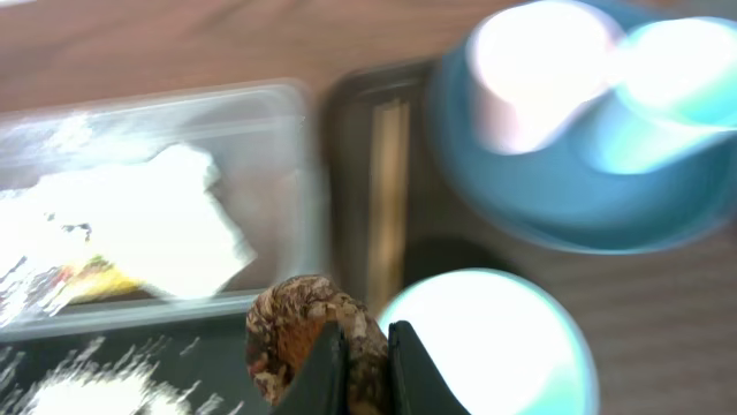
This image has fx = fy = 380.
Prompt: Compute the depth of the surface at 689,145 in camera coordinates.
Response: 21.9cm

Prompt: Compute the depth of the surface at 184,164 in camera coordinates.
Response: 31.0cm

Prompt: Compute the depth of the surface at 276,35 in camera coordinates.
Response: 37.6cm

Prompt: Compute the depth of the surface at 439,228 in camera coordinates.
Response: 28.7cm

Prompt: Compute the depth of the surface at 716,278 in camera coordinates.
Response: 25.5cm

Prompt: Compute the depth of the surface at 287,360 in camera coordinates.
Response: 9.9cm

